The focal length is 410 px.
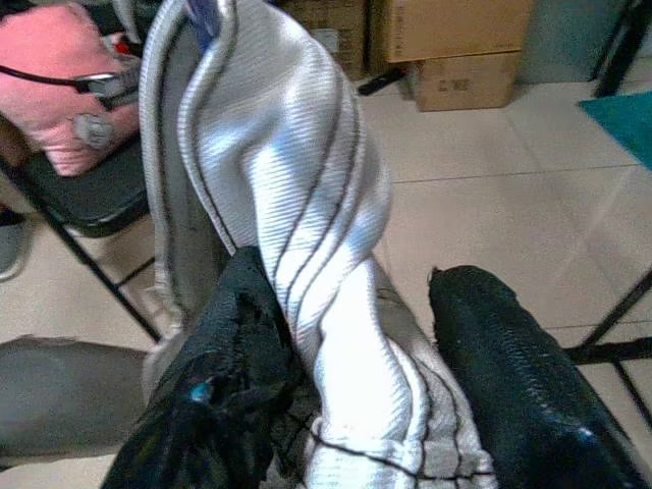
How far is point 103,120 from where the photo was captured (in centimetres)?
89.2

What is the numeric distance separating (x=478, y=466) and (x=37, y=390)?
1.072 ft

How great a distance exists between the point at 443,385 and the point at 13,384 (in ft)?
1.080

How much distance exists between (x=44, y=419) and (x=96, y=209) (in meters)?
0.647

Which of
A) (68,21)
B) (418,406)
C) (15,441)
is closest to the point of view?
(418,406)

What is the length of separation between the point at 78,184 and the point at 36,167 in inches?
4.94

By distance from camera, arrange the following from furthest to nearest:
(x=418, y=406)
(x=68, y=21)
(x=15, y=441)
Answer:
(x=68, y=21) → (x=15, y=441) → (x=418, y=406)

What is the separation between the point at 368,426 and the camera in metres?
0.064

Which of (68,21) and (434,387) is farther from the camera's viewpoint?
(68,21)

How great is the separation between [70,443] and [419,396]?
34.3 cm

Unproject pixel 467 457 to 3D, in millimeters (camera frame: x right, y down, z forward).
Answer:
(22, 35, 64)

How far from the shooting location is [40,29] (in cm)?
82.9

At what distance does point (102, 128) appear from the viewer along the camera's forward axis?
2.930 ft

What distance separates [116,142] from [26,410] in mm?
766

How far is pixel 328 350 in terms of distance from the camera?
0.066 m

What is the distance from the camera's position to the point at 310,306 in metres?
0.068

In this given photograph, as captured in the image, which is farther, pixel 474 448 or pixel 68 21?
pixel 68 21

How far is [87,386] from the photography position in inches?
12.05

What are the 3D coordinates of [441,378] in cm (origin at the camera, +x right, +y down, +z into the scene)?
(2.0, 2.4, 7.1)

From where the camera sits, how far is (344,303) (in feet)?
0.218

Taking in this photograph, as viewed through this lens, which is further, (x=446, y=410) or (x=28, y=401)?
(x=28, y=401)

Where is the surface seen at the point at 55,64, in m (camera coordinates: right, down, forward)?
(-0.562, -0.358, 0.840)

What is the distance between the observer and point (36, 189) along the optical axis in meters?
0.889
